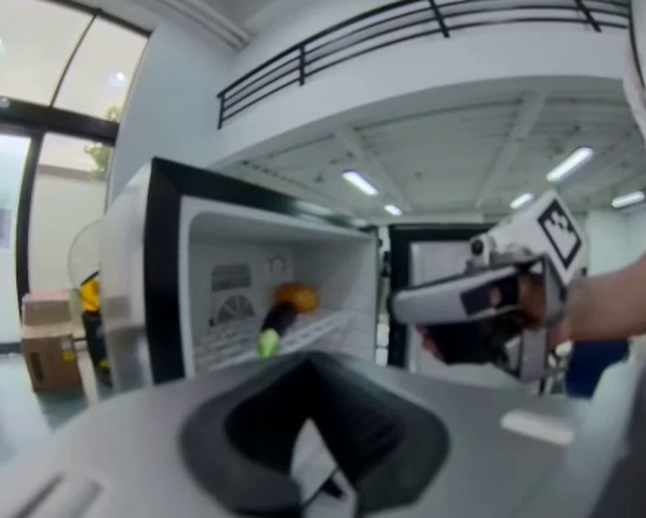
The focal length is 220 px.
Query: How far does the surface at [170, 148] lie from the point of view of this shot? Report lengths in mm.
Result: Approximately 2337 millimeters.
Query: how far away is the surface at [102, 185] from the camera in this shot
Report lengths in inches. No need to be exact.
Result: Approximately 73 inches.
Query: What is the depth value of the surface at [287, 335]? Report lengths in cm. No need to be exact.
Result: Approximately 32 centimeters.
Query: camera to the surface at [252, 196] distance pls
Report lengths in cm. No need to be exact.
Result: Approximately 17 centimeters.
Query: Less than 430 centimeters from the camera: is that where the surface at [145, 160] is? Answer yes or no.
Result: Yes.
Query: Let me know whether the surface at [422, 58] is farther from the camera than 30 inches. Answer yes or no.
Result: Yes.
